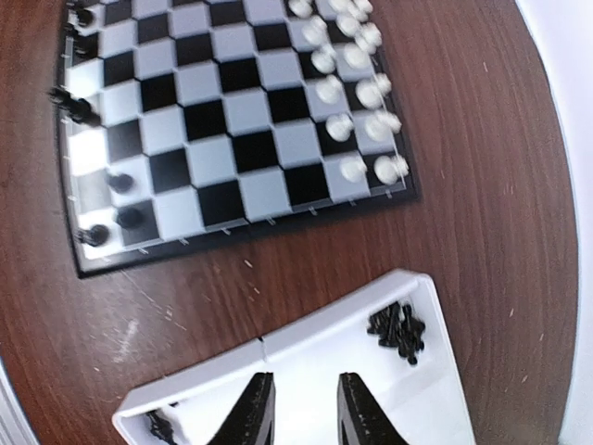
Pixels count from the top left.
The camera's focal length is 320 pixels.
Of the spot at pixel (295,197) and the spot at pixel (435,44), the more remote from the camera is the spot at pixel (435,44).
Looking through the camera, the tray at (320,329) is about 21.2 cm away.
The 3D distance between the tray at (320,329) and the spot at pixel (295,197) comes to 9.7 cm.
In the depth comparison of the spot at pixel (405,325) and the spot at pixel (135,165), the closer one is the spot at pixel (135,165).
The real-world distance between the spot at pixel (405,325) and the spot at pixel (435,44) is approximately 28.1 cm.
